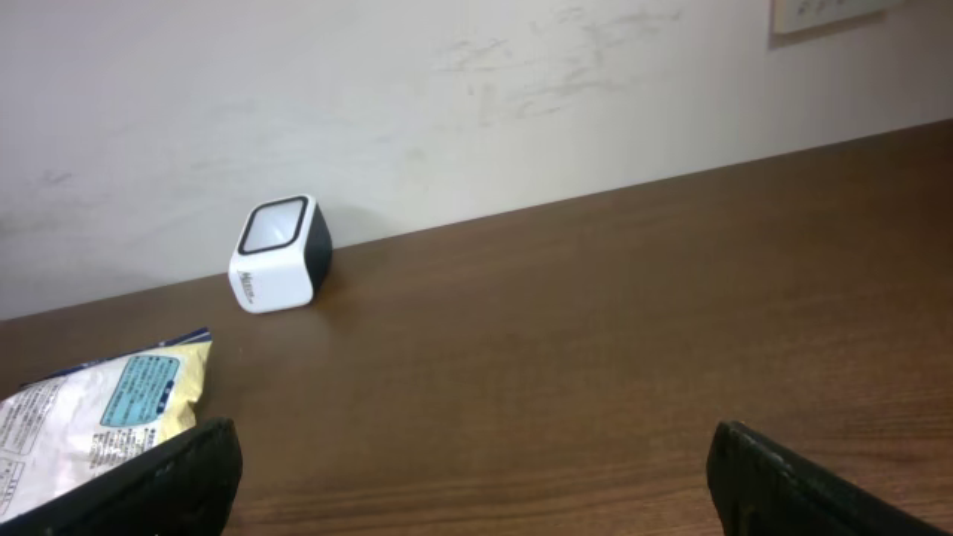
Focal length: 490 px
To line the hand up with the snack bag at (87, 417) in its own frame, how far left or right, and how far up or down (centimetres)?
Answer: left 26.4 and down 15.8
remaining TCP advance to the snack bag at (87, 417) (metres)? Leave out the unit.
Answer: 0.180
